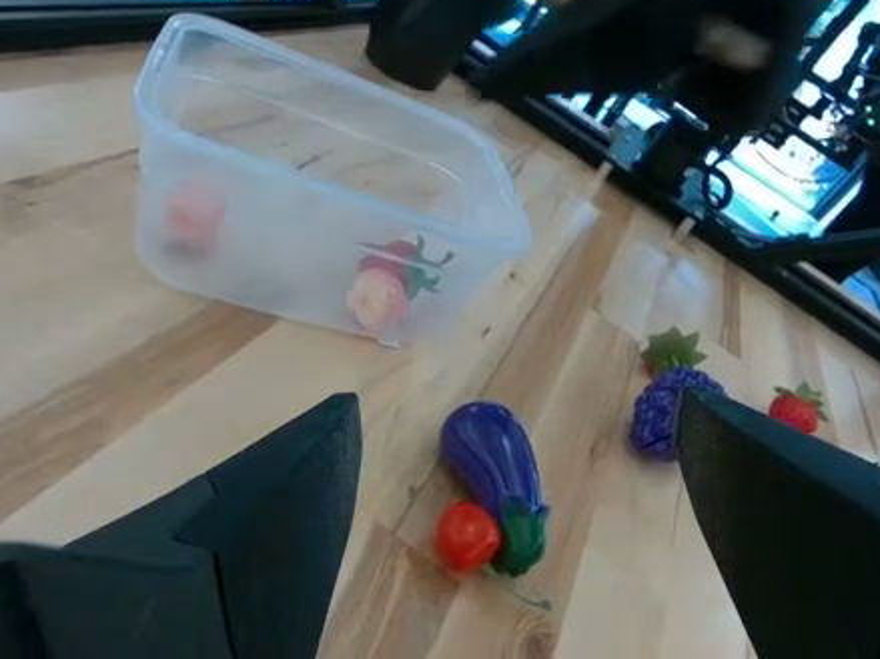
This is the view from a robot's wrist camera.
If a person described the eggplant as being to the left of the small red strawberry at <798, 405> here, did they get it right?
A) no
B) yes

B

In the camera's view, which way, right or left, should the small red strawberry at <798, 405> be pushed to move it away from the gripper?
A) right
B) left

A

